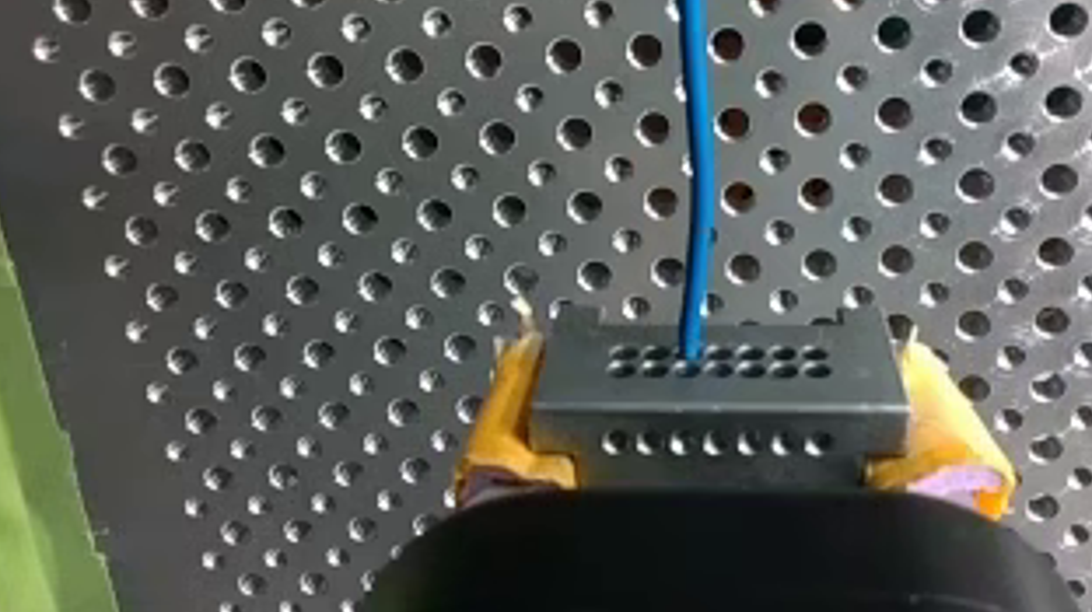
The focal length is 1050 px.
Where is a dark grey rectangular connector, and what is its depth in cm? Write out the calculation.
Location: (775, 414)
Edge pixels: (537, 396), (904, 396)
Size in the image = 904 - 537 = 367 px
True size: about 4.0 cm
Depth = focal length * true size / size in the image = 1050 * 4.0 / 367 = 11.4 cm
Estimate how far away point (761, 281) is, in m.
0.280
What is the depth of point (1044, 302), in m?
0.279
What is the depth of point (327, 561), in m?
0.326
